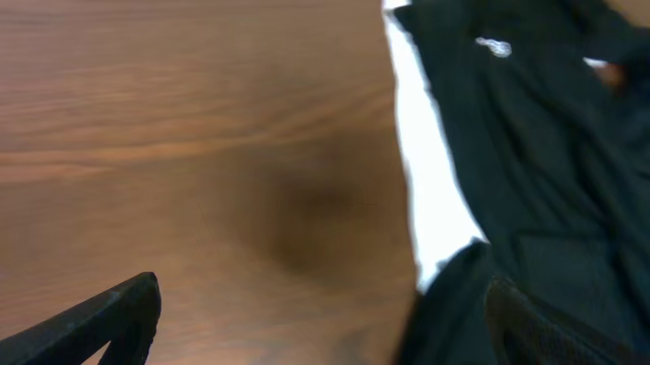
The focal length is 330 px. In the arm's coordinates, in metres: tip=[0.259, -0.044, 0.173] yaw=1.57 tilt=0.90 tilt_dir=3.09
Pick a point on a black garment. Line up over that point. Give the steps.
Black garment: at (556, 188)
Where the gripper would land: (306, 330)
Gap right in the picture ≈ 0.232 m
Gap up in the picture ≈ 0.125 m
Picture right, in the arm's axes = (cos(yaw), sin(yaw)) = (cos(1.57), sin(1.57)) = (0.001, 1.000)
Picture up, in the arm's axes = (-sin(yaw), cos(yaw)) = (-1.000, 0.001)
Move = gap right * picture right + gap up * picture up = 0.232 * (0.001, 1.000) + 0.125 * (-1.000, 0.001) = (-0.125, 0.232) m
New position = tip + move = (0.259, -0.044) + (-0.125, 0.232) = (0.134, 0.188) m
Distance to move = sqrt((-0.125)^2 + 0.232^2) = 0.264 m
Lined up to begin with (within 0.02 m)? 0.264 >= 0.02, so no
